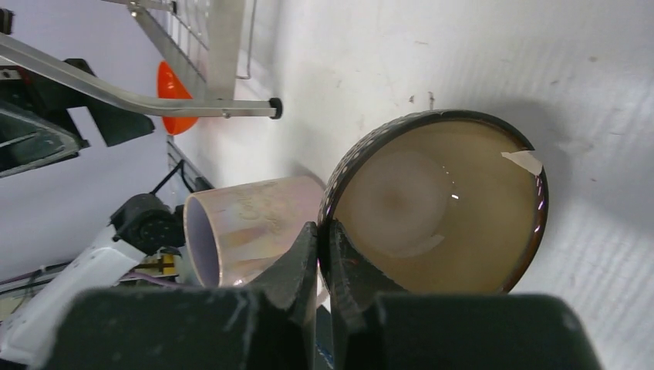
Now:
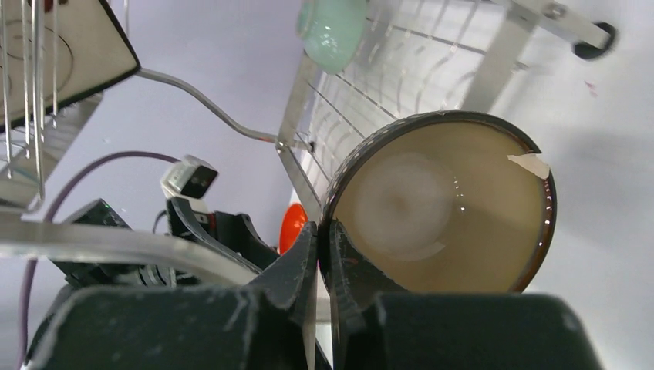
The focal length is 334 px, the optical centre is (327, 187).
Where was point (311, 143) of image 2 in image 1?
[172, 3]
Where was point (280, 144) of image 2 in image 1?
[133, 5]
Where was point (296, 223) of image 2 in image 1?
[170, 85]
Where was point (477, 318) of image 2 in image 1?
on the gripper
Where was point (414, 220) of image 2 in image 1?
moved
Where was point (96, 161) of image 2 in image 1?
out of view
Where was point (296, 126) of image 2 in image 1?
out of view
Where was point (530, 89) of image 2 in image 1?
out of view
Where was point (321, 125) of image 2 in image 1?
out of view
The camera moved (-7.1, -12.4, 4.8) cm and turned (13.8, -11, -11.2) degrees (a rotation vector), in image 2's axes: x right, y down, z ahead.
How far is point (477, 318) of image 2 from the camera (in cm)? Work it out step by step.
Match in image 1: it moves with the camera, so can't triangulate
Depth ~ 3.2 cm
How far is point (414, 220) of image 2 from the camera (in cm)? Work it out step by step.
Match in image 1: it moved, so can't triangulate
Depth ~ 18.7 cm
